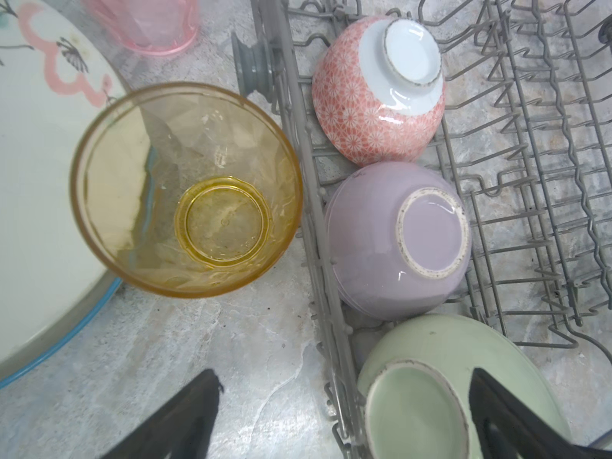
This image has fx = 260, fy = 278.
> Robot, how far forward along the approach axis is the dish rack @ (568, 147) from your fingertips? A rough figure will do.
Approximately 11 inches.
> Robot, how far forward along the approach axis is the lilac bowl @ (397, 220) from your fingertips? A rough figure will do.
Approximately 3 inches.
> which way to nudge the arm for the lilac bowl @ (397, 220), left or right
Easy: right.
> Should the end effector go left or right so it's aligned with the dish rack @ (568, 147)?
Confirmed: right.
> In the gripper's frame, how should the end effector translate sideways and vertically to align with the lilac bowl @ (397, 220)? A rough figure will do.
Go 1 inch right and 1 inch up.
